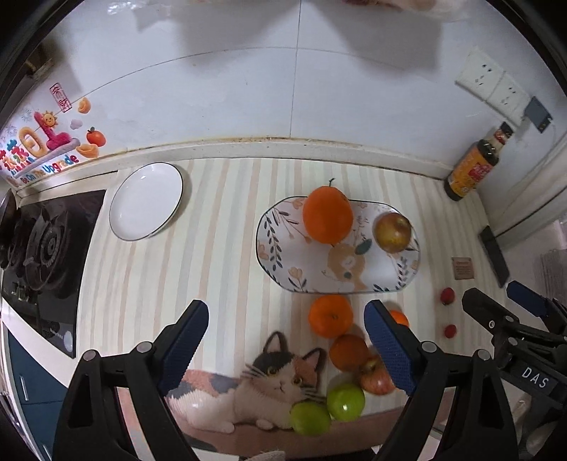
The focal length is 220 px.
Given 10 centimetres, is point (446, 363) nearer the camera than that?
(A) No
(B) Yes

B

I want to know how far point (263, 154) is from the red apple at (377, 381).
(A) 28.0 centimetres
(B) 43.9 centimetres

B

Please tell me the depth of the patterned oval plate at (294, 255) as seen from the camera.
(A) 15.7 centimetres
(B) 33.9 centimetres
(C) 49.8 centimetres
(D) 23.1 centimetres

B

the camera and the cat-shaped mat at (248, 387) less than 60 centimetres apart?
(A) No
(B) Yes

B

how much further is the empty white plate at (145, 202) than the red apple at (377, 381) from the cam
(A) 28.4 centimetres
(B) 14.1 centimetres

B

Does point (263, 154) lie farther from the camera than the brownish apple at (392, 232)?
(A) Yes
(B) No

A

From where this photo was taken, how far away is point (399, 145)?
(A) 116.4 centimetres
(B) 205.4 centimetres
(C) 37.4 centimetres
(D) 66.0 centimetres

C

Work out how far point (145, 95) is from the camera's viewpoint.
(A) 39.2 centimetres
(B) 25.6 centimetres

B

